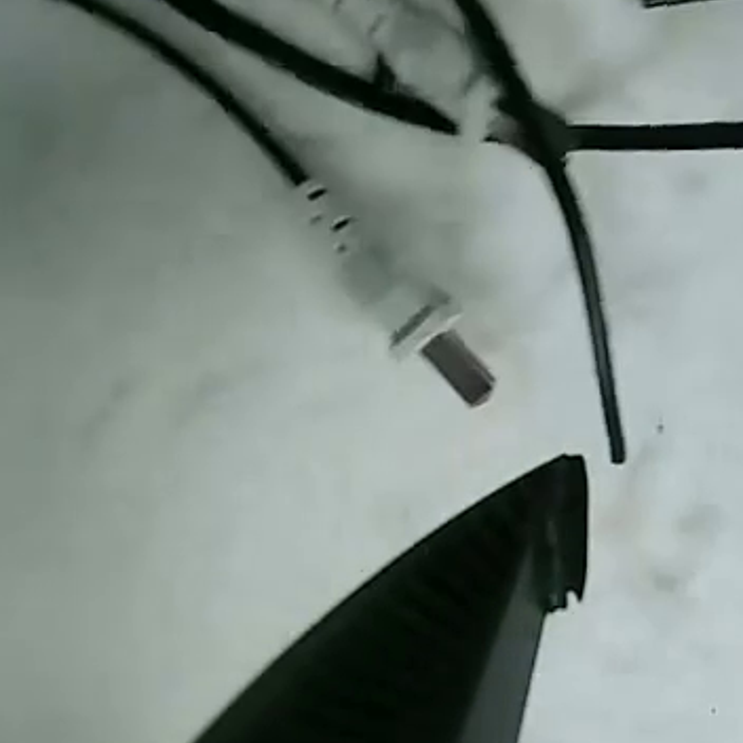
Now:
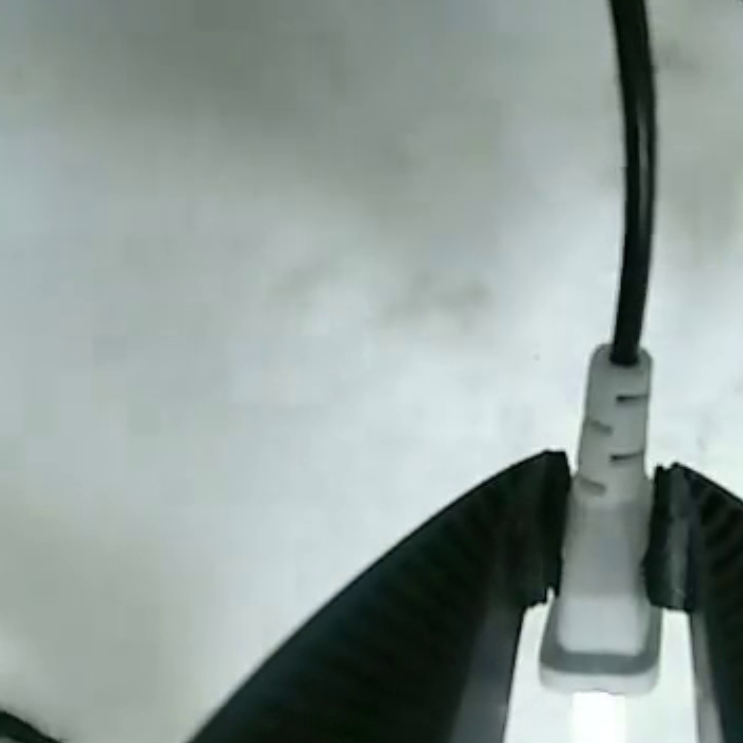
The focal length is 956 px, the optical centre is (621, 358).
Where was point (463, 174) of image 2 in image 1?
[196, 284]
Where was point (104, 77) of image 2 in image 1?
out of view
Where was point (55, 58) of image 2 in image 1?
out of view
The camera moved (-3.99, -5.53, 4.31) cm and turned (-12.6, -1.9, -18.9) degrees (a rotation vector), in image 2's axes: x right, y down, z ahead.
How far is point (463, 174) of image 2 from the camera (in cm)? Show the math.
In image 1: (196, 284)
Lens distortion: small
Corrected for the turn = (196, 284) rotated by (12.6, 1.9, 18.9) degrees = (294, -66)
Disparity in y = -66 - 174 = -240 px
Pixels from centre = -66 - 358 = -424 px
Depth = (focal length * move down - pixels from centre * move ahead) / disparity = (956 * (-5.53) - (-424) * 4.31) / (-240) = (-5286.68 - (-1827.44)) / (-240) = -3459.24 / (-240) = 14.4 cm
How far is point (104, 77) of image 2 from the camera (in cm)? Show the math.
In image 1: out of view, so can't triangulate
Depth by eye: about 14.3 cm
